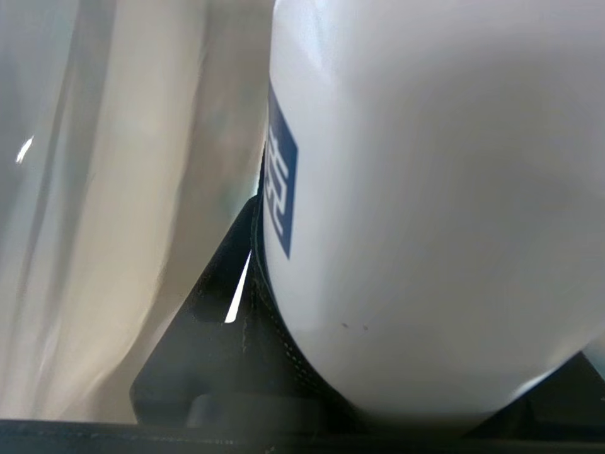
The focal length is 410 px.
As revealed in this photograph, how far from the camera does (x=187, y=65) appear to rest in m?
0.444

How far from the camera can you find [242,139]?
0.462 m

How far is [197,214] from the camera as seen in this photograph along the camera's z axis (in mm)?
460

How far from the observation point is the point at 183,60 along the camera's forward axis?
439 mm
